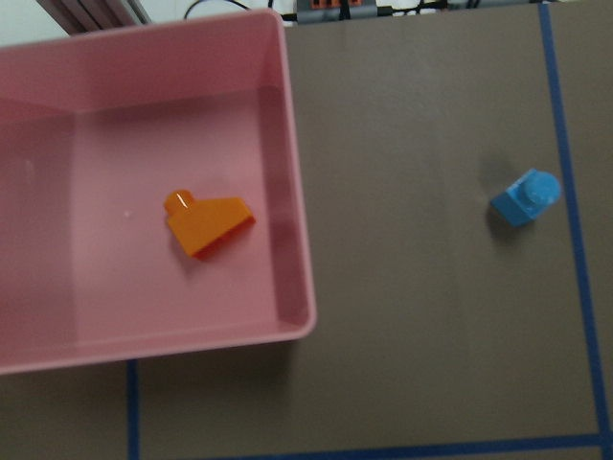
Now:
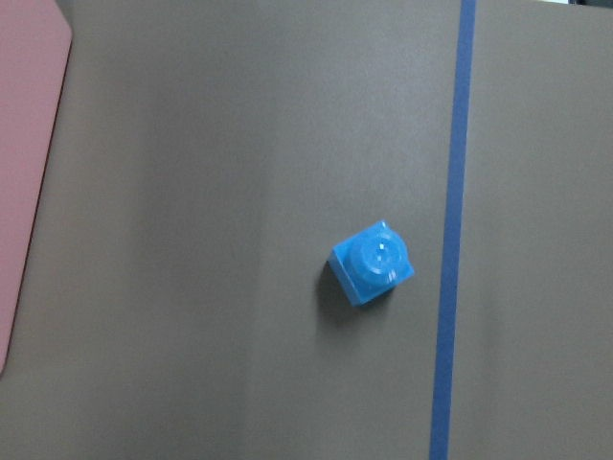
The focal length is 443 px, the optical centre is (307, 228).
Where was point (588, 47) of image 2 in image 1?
out of view
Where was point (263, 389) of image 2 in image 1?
[470, 287]
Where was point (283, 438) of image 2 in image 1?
[489, 314]
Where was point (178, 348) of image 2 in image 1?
[411, 273]
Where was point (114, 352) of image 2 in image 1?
[372, 282]
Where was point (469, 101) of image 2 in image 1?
[559, 80]
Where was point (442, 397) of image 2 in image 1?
[581, 272]
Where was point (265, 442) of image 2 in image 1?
[479, 318]
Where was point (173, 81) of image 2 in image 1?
[359, 105]
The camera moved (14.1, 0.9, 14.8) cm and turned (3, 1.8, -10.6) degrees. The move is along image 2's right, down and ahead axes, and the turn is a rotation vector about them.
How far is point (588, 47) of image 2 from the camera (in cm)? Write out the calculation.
Match in image 1: out of view, so can't triangulate
Depth ≈ 29.6 cm
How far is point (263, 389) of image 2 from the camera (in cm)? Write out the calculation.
Match in image 1: (470, 287)
Lens distortion: small
Corrected for the turn = (470, 287) rotated by (-3, -1.8, 10.6) degrees = (440, 338)
Shift in x = 440 - 263 = 177 px
Pixels from centre = 440 - 307 = 133 px
Depth = (focal length · move right - pixels from centre · move ahead) / shift = (443 · 14.1 - 133 · 14.8) / 177 = (6246.3 - 1968.4) / 177 = 4277.9 / 177 = 24.2 cm
